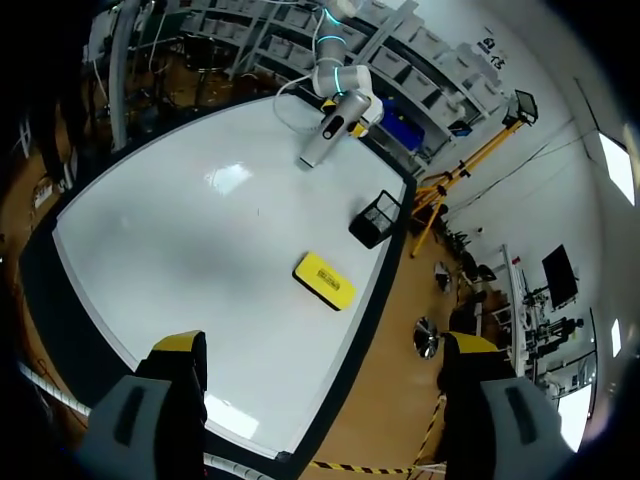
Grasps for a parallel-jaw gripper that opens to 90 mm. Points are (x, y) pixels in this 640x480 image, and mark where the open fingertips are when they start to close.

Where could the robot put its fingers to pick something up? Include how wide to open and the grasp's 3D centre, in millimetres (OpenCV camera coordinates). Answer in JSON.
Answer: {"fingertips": [[366, 204], [394, 233]], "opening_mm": 90, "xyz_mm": [118, -55, 437]}

